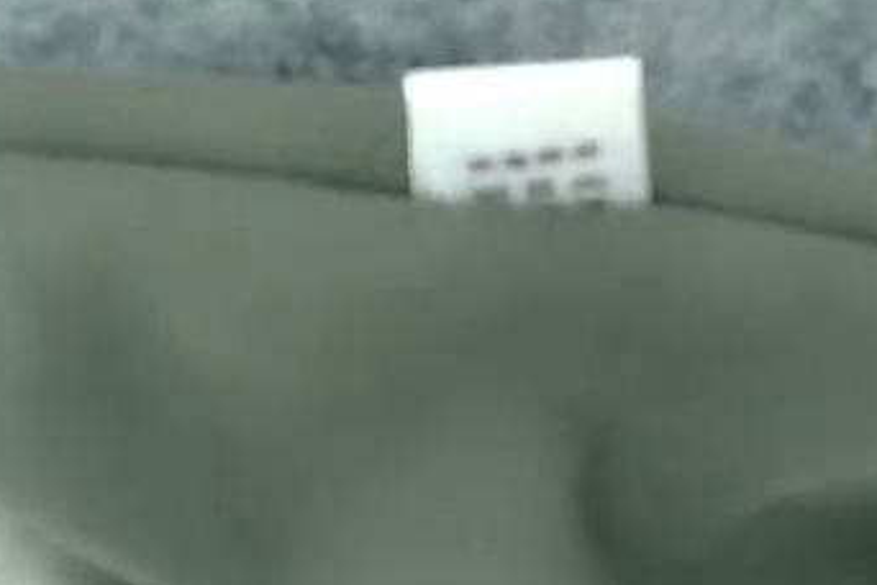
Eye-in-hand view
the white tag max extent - 0.7 inches
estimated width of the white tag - 0.4 inches
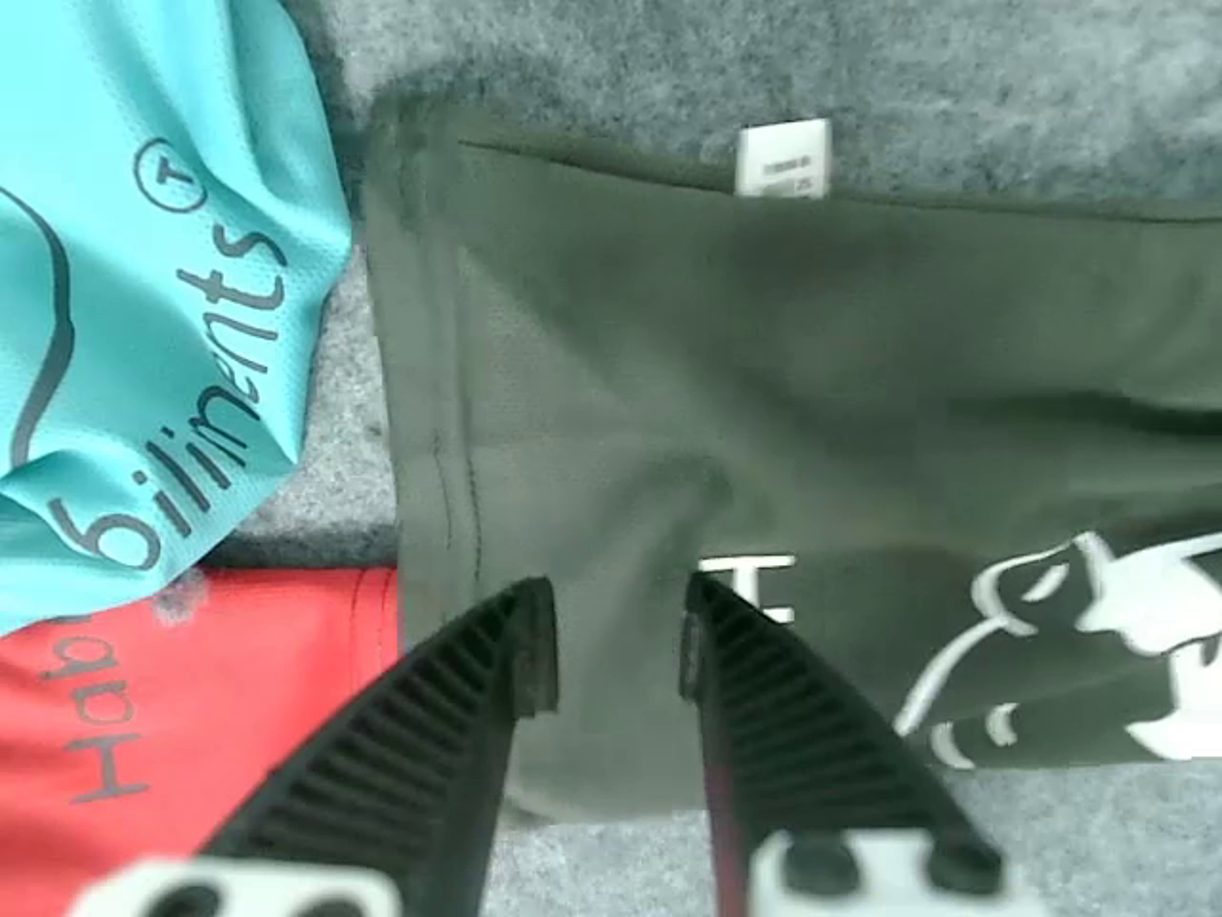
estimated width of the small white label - 0.7 inches
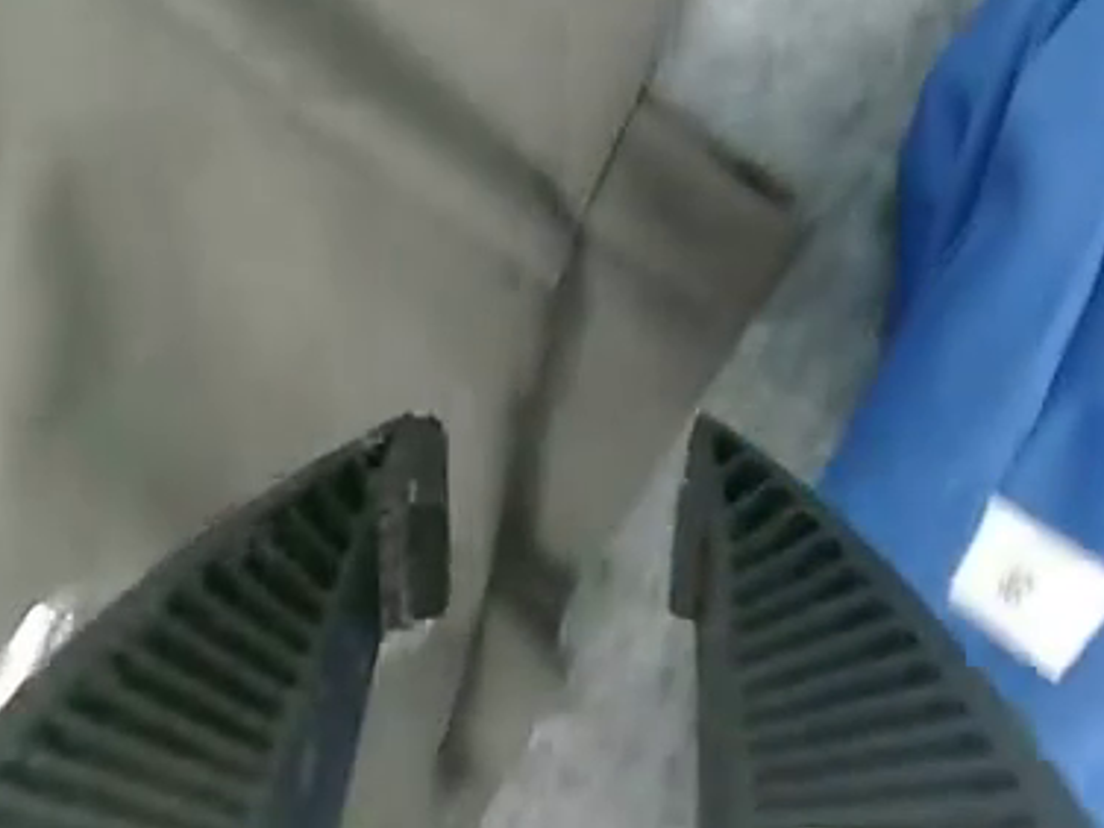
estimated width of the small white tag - 0.7 inches
